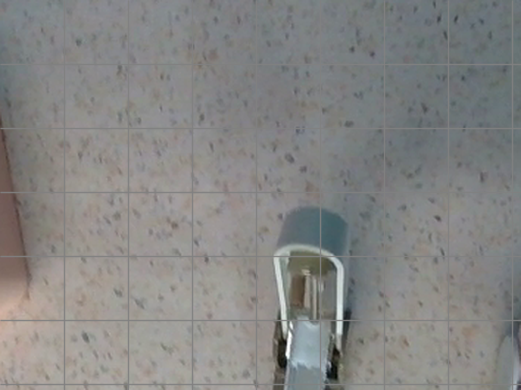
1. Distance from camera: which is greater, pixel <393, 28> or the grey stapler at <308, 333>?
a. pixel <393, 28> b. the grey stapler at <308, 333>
a
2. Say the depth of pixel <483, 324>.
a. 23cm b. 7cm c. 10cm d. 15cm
a
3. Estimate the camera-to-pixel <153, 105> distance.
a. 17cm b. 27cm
b
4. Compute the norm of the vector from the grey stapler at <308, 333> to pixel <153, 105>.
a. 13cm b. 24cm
a
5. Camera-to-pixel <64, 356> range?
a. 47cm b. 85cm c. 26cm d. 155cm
c
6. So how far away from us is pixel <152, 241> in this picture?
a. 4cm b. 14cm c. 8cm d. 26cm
d
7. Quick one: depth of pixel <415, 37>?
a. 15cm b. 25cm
b
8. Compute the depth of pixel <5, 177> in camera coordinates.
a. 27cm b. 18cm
a
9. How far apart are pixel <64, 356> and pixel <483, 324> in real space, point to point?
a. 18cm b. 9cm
a
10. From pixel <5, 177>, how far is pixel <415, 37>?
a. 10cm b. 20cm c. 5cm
b
